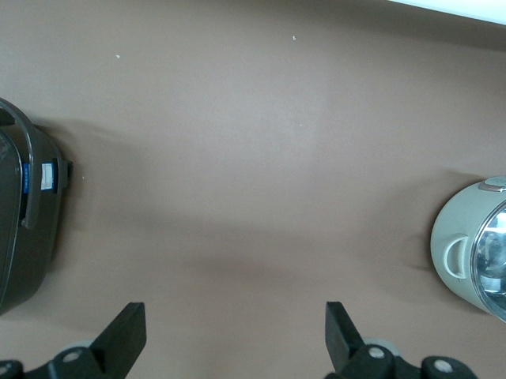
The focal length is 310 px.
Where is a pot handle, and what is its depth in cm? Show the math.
Location: (454, 264)
Edge pixels: (453, 276), (455, 234)
Size in pixels = √((455 - 453)² + (276 - 234)²) = 42 px
Actual size ≈ 7.2 cm
Depth = focal length × actual size / size in pixels = 310 × 7.2 / 42 = 53.1 cm
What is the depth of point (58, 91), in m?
0.59
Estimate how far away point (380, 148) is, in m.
0.60
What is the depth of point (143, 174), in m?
0.60
